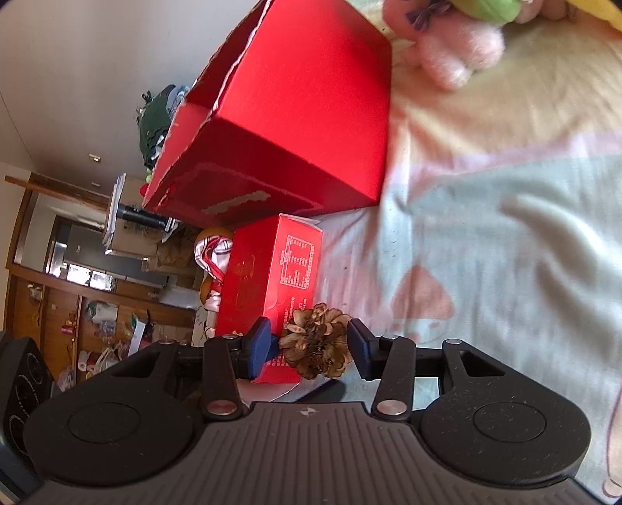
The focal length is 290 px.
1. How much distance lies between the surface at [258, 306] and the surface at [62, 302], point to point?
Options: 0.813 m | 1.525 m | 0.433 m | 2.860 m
2.860 m
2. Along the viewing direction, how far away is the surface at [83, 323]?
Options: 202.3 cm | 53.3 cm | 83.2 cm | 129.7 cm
202.3 cm
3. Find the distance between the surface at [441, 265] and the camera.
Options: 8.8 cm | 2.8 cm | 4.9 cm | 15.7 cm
15.7 cm
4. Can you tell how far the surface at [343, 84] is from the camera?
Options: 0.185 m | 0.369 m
0.185 m
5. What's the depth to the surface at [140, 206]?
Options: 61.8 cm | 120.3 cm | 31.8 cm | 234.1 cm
120.3 cm
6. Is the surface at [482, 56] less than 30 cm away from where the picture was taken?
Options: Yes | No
Yes
